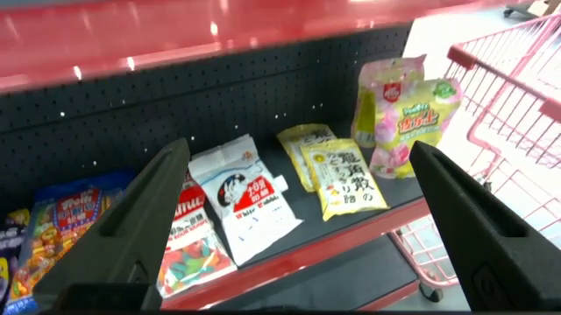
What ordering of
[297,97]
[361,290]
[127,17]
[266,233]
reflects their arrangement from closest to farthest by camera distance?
[127,17] < [266,233] < [297,97] < [361,290]

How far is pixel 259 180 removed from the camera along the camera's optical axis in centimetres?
55.4

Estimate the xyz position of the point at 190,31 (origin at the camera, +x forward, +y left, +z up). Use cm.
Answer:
(18.9, 5.8, 8.7)

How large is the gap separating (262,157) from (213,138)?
119 millimetres

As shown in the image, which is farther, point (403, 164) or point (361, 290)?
point (361, 290)

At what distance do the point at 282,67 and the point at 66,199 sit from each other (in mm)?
493

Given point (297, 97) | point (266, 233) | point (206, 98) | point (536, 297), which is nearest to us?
point (536, 297)

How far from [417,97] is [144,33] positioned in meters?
0.499

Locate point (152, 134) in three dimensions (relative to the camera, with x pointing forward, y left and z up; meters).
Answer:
(0.583, 0.258, 0.058)

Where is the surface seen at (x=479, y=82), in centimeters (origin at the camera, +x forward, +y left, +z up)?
(58.7, -41.4, 16.6)

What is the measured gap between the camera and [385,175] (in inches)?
24.40

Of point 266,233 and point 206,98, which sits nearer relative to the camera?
point 266,233

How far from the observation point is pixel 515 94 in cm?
51.6

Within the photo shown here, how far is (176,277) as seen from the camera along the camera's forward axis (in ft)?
1.512

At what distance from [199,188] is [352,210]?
0.294 m

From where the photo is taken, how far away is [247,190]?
1.778ft

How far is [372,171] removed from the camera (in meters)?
0.633

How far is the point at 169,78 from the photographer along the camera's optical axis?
52.5 cm

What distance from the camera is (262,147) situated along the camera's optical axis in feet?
2.226

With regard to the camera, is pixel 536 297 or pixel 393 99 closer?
pixel 536 297

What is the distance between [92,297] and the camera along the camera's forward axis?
6.0 cm

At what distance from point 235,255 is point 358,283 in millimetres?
534

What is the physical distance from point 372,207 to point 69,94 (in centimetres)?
57.4
